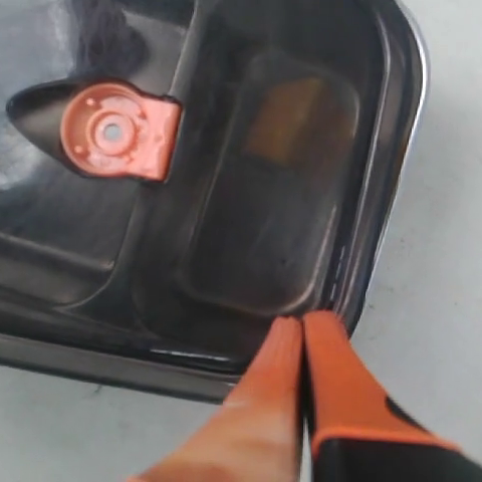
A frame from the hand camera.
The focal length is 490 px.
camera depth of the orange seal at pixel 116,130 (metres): 0.167
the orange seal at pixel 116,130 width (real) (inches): 1.5
